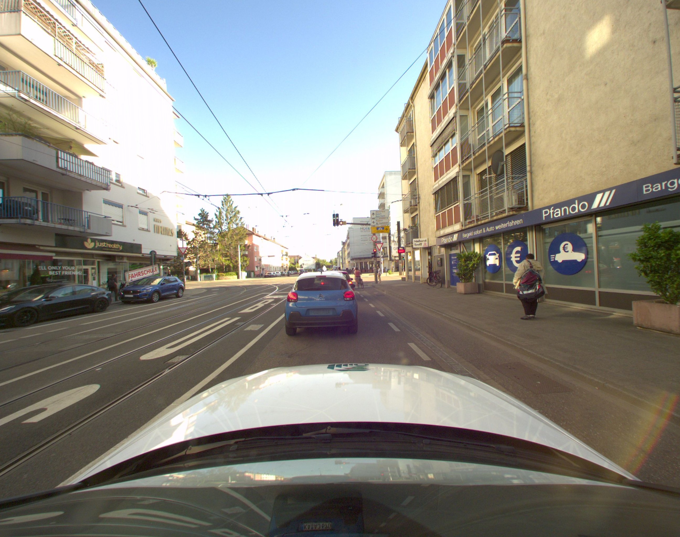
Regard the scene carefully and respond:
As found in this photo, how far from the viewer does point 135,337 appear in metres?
6.24

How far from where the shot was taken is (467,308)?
7993 millimetres

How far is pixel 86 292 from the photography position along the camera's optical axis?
11.8m

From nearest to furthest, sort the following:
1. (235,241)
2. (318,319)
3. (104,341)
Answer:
1. (318,319)
2. (104,341)
3. (235,241)

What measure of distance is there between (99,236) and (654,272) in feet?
75.3

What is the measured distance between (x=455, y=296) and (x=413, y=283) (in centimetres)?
849

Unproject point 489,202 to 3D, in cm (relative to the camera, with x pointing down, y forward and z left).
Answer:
(-238, 953, -544)

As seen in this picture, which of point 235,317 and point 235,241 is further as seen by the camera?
point 235,241

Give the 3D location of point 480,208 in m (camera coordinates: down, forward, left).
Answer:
(-2.57, 11.35, -6.04)

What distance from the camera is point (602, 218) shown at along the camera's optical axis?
773 centimetres

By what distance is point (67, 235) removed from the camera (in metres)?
14.3

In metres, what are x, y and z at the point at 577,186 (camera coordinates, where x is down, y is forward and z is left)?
(-2.11, 6.75, -6.18)

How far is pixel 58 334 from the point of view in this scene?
7016 millimetres

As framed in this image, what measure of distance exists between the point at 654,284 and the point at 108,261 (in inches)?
1032

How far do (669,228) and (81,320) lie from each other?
17556 mm

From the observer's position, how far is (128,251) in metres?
18.4

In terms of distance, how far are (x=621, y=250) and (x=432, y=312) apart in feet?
15.2

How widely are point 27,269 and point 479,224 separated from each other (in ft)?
71.5

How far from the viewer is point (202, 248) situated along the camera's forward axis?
56.6 m

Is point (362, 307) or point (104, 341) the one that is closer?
point (104, 341)

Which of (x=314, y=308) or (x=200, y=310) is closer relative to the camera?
(x=314, y=308)

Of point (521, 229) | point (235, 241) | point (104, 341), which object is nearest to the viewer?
point (104, 341)

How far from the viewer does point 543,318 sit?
598cm
